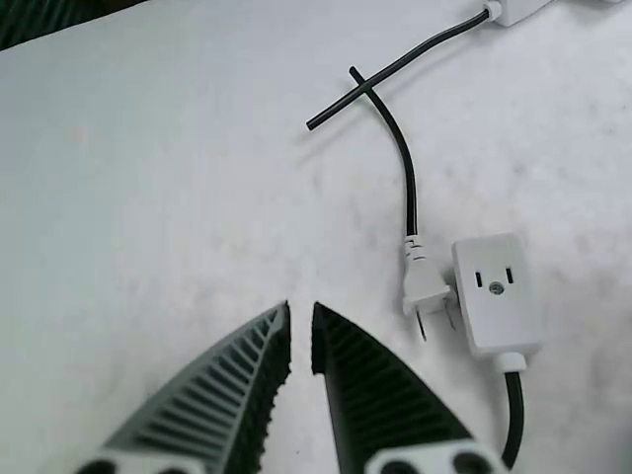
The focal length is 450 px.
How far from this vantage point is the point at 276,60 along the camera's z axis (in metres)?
0.270

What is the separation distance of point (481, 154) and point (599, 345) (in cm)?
9.4

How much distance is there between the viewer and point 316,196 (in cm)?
22.3

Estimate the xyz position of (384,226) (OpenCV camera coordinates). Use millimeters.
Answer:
(36, -2, 207)

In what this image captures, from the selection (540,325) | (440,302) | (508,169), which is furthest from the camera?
(508,169)

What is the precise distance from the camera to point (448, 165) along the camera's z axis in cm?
21.3

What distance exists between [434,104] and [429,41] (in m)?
0.037

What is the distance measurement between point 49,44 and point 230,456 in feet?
1.161

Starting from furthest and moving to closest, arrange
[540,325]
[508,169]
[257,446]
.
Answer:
[508,169] → [540,325] → [257,446]

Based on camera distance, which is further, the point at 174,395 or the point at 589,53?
the point at 589,53

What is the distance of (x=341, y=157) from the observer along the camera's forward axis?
0.230m

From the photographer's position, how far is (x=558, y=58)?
22.4 cm

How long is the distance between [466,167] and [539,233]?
0.144 ft

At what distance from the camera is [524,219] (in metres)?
0.194

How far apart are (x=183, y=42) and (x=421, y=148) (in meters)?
0.177

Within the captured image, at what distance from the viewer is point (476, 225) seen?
19.7cm

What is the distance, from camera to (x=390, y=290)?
0.194m

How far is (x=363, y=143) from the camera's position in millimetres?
230

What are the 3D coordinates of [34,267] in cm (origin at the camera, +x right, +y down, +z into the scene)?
(-14.9, 2.0, 24.6)

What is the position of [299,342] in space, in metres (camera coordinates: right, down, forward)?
(-0.003, 0.048, 0.193)

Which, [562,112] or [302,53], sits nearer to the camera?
[562,112]

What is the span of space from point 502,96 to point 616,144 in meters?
0.055

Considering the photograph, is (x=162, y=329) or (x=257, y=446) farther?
(x=162, y=329)
